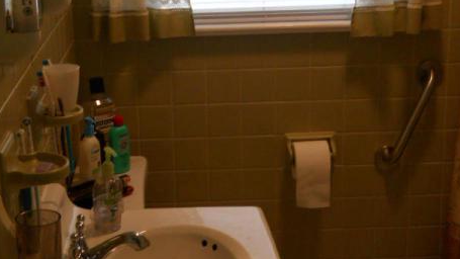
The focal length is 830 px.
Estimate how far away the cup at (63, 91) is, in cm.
164.9
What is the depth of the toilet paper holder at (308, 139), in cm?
264.2
